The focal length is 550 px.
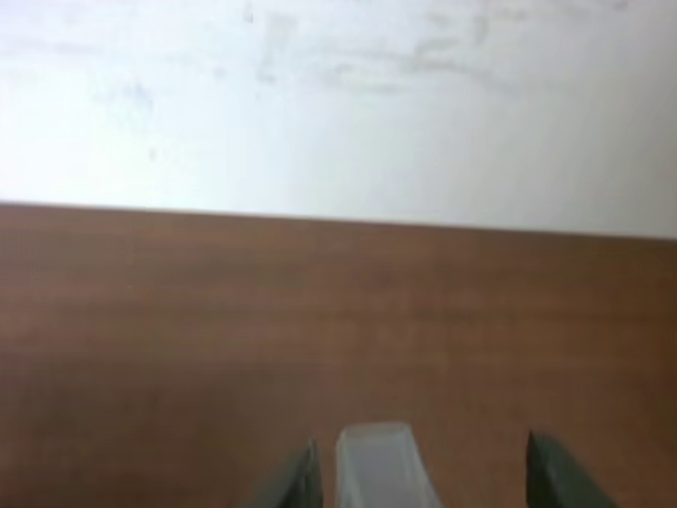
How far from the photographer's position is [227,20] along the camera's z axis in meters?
0.361

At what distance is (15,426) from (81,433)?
3.5 centimetres

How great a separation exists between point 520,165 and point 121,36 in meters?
0.291

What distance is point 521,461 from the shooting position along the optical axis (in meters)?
0.287

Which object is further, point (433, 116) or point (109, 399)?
point (433, 116)

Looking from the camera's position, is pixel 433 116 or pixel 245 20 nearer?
pixel 245 20

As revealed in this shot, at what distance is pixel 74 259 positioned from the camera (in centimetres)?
41.3

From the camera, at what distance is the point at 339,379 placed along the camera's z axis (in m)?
0.330

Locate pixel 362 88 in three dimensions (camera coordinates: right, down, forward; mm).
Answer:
(18, -115, 382)

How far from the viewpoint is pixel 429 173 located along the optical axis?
42.1 centimetres

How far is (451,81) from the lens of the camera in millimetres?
372

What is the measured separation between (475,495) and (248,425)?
129 millimetres

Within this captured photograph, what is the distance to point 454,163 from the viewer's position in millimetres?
413

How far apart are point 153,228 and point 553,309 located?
30.9 cm

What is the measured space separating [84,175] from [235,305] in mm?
171

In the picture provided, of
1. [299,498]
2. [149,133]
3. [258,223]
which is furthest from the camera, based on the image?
[258,223]

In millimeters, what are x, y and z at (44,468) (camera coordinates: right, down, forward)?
(-147, 109, 291)

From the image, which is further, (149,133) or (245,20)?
(149,133)

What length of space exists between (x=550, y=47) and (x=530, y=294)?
0.563 ft

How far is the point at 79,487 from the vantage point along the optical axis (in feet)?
0.928

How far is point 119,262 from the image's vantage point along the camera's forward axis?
411 millimetres

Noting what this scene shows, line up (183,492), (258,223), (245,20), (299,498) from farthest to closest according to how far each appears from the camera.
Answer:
1. (258,223)
2. (245,20)
3. (183,492)
4. (299,498)

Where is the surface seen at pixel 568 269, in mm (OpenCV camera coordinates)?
(181, 12, 409)
